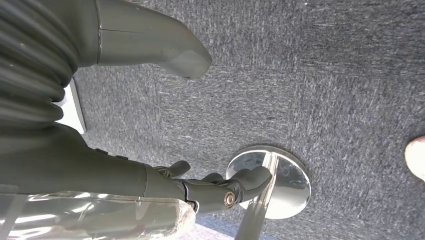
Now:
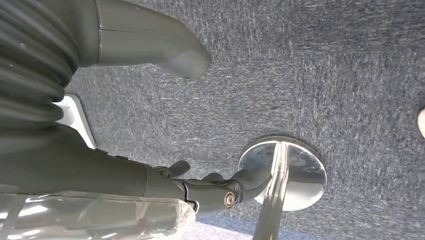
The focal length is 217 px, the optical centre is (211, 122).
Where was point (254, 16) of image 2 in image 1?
[263, 25]
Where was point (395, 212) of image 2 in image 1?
[370, 233]
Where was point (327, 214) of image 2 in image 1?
[305, 226]
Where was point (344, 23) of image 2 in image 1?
[350, 46]
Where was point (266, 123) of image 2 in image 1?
[260, 131]
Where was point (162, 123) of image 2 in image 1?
[156, 117]
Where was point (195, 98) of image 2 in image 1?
[193, 97]
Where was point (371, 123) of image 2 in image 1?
[361, 147]
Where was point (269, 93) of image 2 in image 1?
[267, 103]
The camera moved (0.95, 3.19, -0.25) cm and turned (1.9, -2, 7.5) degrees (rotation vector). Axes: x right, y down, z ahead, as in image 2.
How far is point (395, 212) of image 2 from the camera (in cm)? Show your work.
Match in image 1: (370, 233)
Lens distortion: small
With the camera's turn undone = (370, 233) rotated by (-1.9, 2, -7.5) degrees = (399, 222)
Disparity in y = 222 - 212 = 10 px
Pixels from centre = 222 - 122 = 100 px
Depth = (focal length × move down - pixels from centre × move ahead) / disparity = (217 × 3.19 - 100 × (-0.25)) / 10 = (692.23 - (-25)) / 10 = 717.23 / 10 = 71.7 cm
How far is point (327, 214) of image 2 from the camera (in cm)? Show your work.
Match in image 1: (305, 226)
Lens distortion: small
With the camera's turn undone = (305, 226) rotated by (-1.9, 2, -7.5) degrees = (329, 223)
Disparity in y = 223 - 214 = 9 px, too small to triangulate
Depth ≈ 82.2 cm
